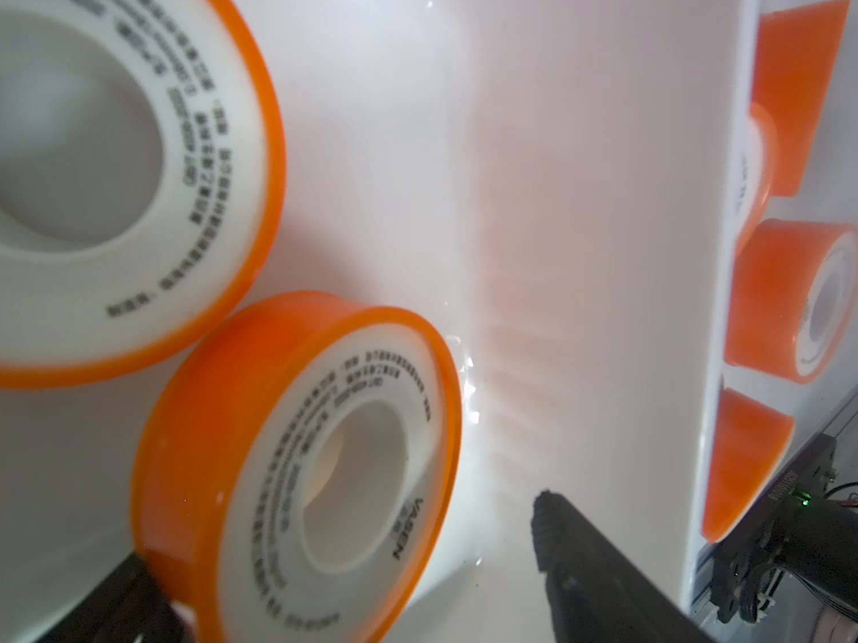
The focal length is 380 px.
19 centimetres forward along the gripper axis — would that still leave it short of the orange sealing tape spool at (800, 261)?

No.

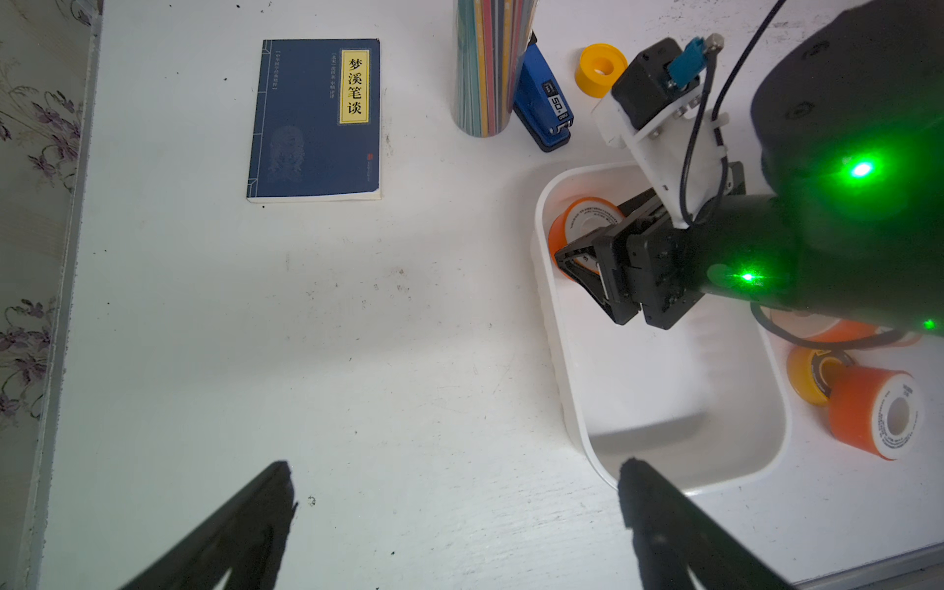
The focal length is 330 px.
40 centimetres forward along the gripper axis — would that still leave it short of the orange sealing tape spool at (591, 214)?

No.

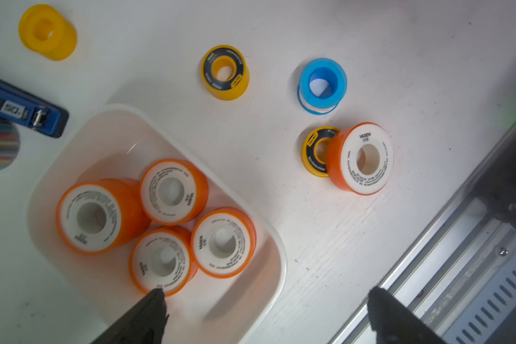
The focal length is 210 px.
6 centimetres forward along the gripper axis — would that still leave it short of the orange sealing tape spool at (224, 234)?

Yes.

